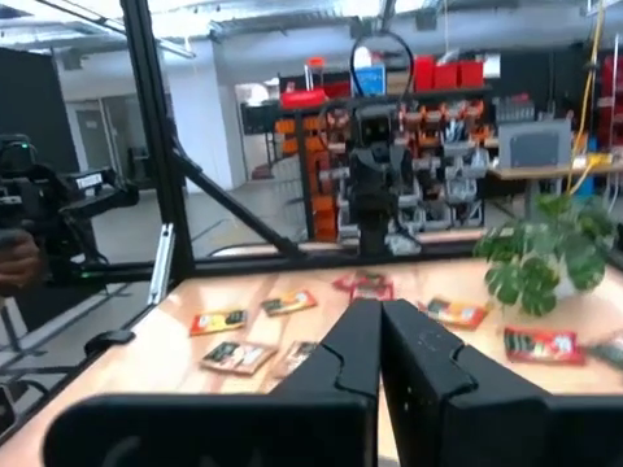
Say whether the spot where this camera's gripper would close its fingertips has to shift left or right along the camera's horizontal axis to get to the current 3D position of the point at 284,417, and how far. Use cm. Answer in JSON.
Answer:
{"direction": "left", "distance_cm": 2.0}

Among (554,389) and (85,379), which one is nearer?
(554,389)

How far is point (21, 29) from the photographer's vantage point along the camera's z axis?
14.305 feet

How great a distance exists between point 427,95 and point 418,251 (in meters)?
1.665

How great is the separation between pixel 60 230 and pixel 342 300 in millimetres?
548

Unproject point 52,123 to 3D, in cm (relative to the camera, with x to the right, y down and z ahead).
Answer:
(-177.4, -75.3, 299.8)

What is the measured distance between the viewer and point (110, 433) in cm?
3.7

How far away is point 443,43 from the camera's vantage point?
4.395 metres

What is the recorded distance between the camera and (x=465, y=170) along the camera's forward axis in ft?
7.328

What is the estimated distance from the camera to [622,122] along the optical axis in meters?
3.598

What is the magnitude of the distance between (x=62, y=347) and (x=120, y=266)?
2.205 meters

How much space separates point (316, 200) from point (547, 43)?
3306mm

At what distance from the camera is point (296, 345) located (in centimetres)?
50.6

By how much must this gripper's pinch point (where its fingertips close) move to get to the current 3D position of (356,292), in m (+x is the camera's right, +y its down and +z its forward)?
(0.052, 0.071, 0.530)

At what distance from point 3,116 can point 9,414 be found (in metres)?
2.841

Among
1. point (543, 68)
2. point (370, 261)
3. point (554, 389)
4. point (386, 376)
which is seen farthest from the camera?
point (543, 68)

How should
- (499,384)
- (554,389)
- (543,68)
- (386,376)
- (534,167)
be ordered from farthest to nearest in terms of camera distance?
(543,68)
(534,167)
(554,389)
(386,376)
(499,384)

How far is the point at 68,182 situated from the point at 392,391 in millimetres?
867

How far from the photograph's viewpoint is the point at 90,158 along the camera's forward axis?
458.2 cm

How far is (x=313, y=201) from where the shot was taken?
9.413 ft

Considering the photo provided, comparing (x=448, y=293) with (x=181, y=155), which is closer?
(x=448, y=293)

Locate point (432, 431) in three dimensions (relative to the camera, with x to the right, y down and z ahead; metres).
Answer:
(0.019, 0.031, 0.064)

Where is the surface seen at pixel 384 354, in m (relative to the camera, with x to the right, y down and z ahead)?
(0.016, 0.026, 0.089)

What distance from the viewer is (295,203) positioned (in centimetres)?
301.7

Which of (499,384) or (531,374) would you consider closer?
(499,384)

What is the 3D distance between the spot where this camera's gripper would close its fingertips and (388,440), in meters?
0.276

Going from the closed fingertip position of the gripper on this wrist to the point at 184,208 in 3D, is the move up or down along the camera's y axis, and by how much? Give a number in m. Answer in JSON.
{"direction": "up", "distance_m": 0.066}
